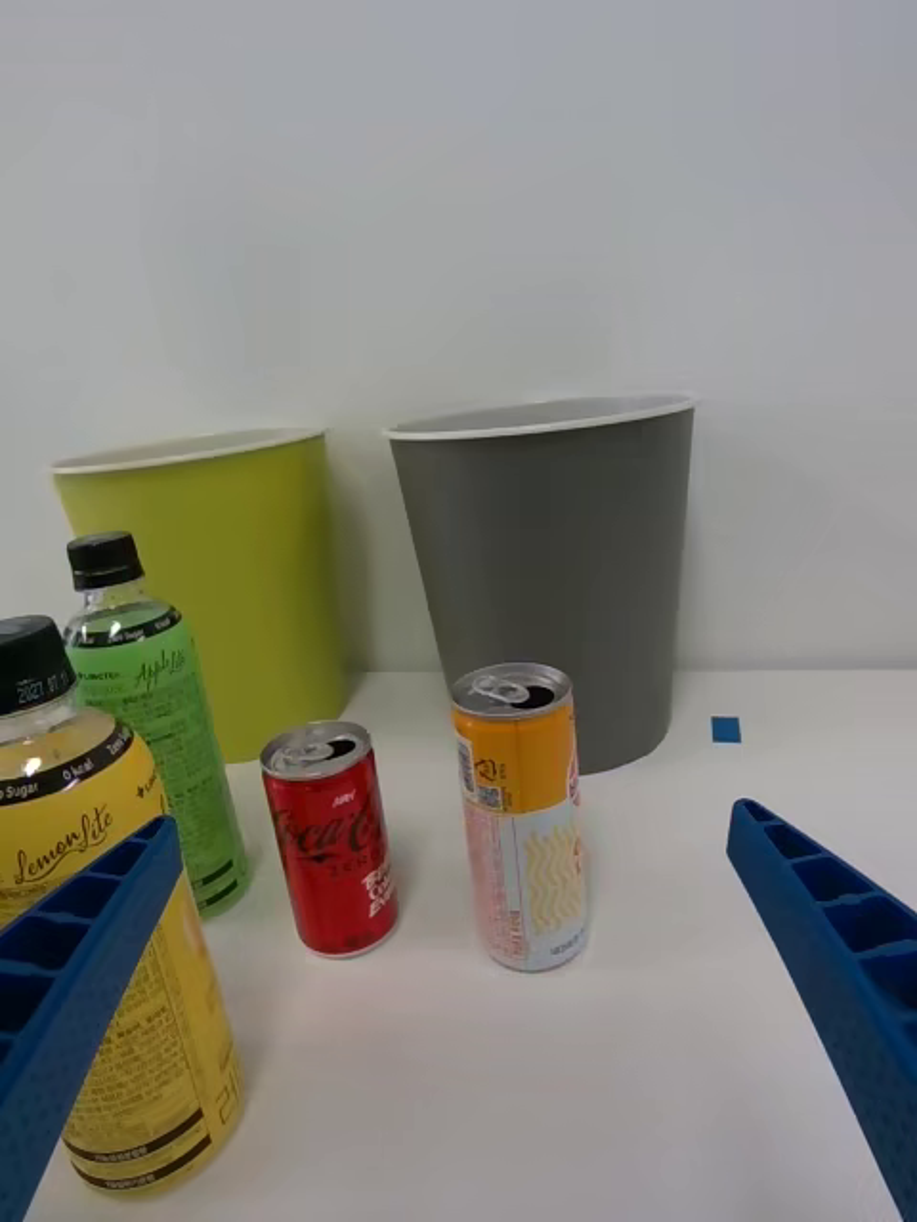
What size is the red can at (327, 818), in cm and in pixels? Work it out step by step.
Actual size ~ 11.2 cm
Edges: (309, 723), (355, 954)
Size in pixels = sqrt((355 - 309)**2 + (954 - 723)**2) = 236 px
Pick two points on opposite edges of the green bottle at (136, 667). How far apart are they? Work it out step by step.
Actual size ~ 20.6 cm
Edges: (96, 534), (211, 913)
Size in pixels = sqrt((211 - 96)**2 + (913 - 534)**2) = 396 px
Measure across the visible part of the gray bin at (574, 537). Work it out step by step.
Actual size ~ 16.2 cm
Edges: (429, 600), (678, 577)
Size in pixels = sqrt((678 - 429)**2 + (600 - 577)**2) = 250 px
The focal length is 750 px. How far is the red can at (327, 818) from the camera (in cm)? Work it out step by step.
Depth = focal length * actual size / size in pixels = 750 * 11.2 / 236 = 35.6 cm
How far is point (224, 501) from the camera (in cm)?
49.2
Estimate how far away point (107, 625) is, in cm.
35.3
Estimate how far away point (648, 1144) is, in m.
0.263
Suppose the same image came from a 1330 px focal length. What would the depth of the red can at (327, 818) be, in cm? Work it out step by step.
Depth = focal length * actual size / size in pixels = 1330 * 11.2 / 236 = 63.1 cm
